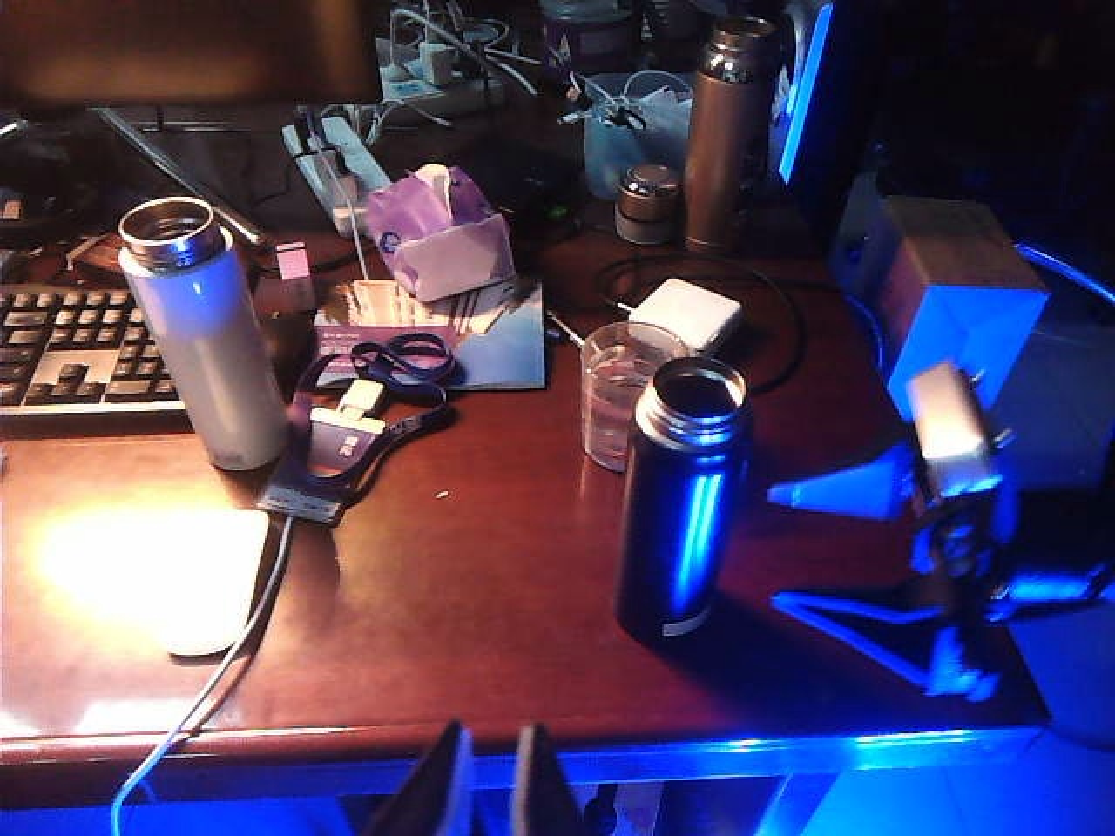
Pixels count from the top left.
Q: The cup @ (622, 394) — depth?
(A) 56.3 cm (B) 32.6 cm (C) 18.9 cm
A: (A)
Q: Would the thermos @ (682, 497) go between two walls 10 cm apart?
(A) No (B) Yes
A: (B)
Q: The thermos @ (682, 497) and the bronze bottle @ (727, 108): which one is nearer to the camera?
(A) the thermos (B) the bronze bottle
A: (A)
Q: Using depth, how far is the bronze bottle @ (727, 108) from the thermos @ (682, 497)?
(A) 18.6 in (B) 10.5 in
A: (A)
